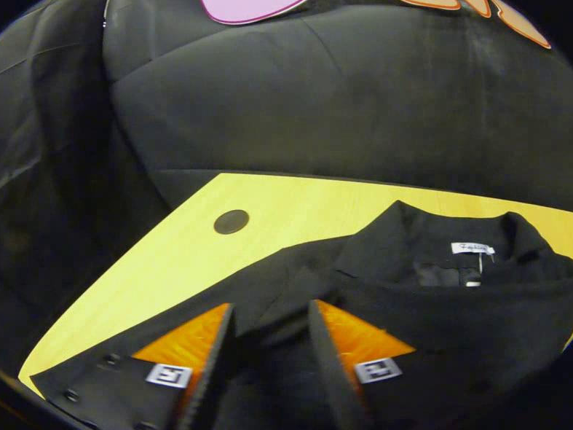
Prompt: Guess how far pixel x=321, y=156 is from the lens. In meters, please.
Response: Approx. 0.505 meters

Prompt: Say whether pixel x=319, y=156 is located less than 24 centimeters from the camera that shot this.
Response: Nope

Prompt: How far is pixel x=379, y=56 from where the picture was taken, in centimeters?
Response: Approx. 31.0 centimeters

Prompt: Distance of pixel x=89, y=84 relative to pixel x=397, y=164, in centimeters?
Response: Approx. 114.3 centimeters

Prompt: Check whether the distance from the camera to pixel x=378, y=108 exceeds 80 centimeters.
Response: Nope

